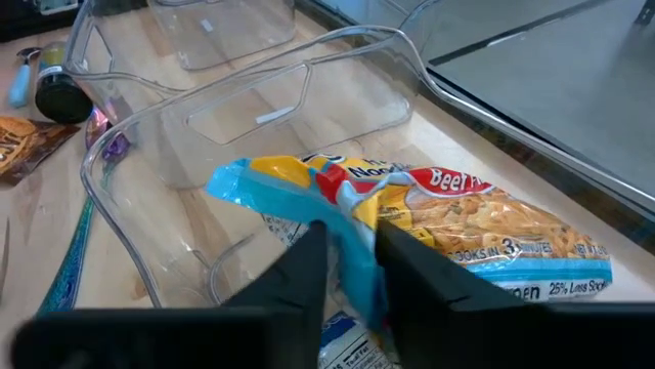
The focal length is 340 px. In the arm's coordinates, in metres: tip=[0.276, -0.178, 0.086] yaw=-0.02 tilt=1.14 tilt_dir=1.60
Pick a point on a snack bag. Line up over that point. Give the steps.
Snack bag: at (496, 235)
Where the gripper would land: (358, 238)
Error right in the image ≈ 0.045 m
Error up in the image ≈ 0.000 m
Image right, in the arm's axes = (cos(yaw), sin(yaw)) = (cos(-0.02), sin(-0.02)) = (1.000, -0.020)
Image up, in the arm's axes = (-sin(yaw), cos(yaw)) = (0.020, 1.000)
Move = error right × image right + error up × image up = 0.045 × (1.000, -0.020) + 0.000 × (0.020, 1.000) = (0.045, -0.001) m
New position = tip + move = (0.276, -0.178) + (0.045, -0.001) = (0.321, -0.179) m
Length of the move = √(0.045² + (-0.001)²) = 0.045 m
Lined up before the move (within 0.02 m)? 0.045 ≥ 0.02, so no
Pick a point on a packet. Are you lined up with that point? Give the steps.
Packet: at (31, 137)
Where the gripper would land: (358, 238)
Error right in the image ≈ -0.300 m
Error up in the image ≈ 0.184 m
Image right, in the arm's axes = (cos(yaw), sin(yaw)) = (cos(-0.02), sin(-0.02)) = (1.000, -0.020)
Image up, in the arm's axes = (-sin(yaw), cos(yaw)) = (0.020, 1.000)
Move = error right × image right + error up × image up = -0.300 × (1.000, -0.020) + 0.184 × (0.020, 1.000) = (-0.296, 0.190) m
New position = tip + move = (0.276, -0.178) + (-0.296, 0.190) = (-0.020, 0.012) m
Length of the move = √((-0.296)² + 0.190²) = 0.352 m
Lined up (within 0.02 m)? 0.352 ≥ 0.02, so no
